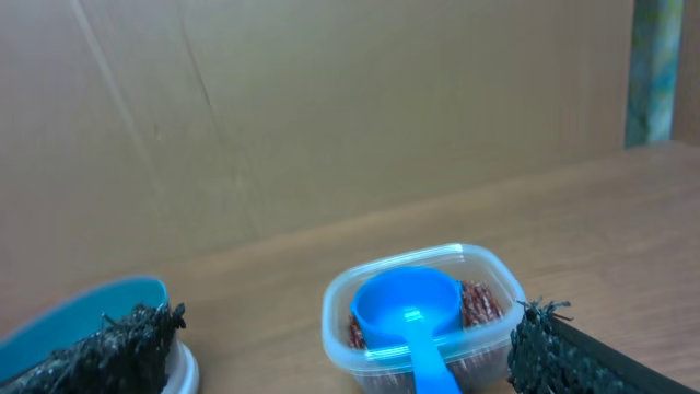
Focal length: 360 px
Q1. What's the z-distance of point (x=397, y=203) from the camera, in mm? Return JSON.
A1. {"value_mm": 631}

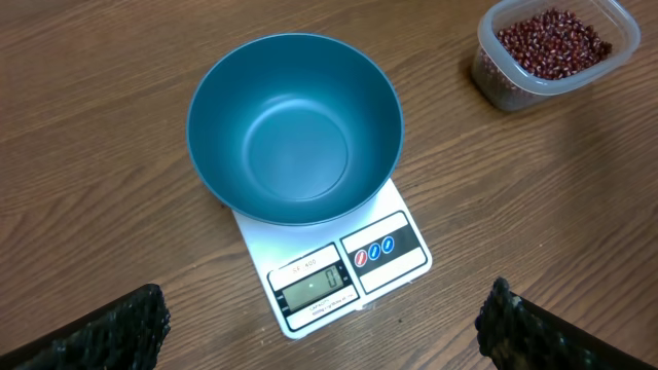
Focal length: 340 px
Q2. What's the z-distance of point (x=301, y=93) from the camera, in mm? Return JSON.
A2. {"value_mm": 329}

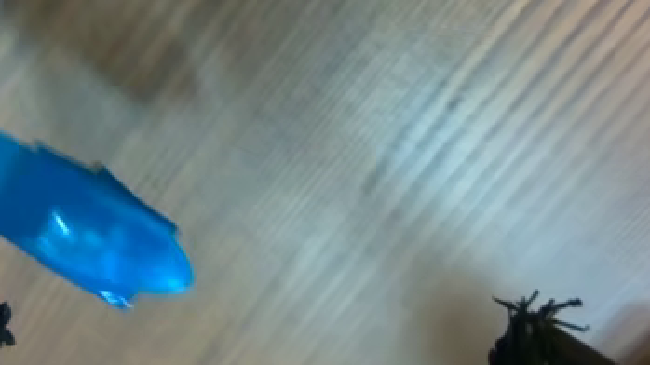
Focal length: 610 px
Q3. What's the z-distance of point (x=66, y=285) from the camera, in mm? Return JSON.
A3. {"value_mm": 236}

